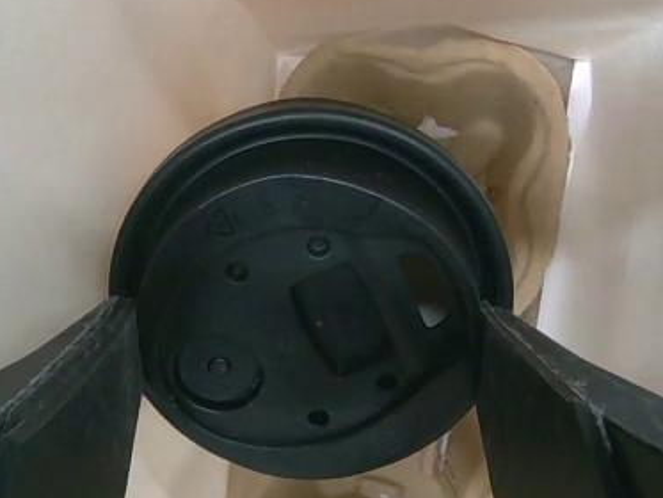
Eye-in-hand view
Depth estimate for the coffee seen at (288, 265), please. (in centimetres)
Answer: 13.7 centimetres
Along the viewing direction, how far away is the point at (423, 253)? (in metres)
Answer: 0.134 metres
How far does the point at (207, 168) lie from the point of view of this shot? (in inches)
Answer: 5.5 inches
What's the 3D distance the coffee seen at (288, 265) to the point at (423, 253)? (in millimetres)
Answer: 26 millimetres
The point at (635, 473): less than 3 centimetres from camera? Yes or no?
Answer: No
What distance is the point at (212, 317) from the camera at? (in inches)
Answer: 5.5 inches
